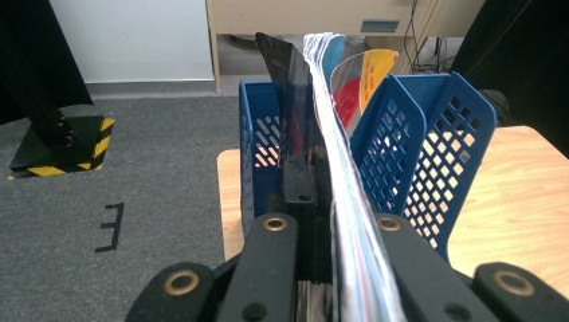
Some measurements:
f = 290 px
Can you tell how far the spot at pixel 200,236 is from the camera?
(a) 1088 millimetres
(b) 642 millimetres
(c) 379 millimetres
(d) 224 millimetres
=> a
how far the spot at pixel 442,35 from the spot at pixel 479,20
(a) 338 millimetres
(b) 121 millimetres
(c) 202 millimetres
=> a
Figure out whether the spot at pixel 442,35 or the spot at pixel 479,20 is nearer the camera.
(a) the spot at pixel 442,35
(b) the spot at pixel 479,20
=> b
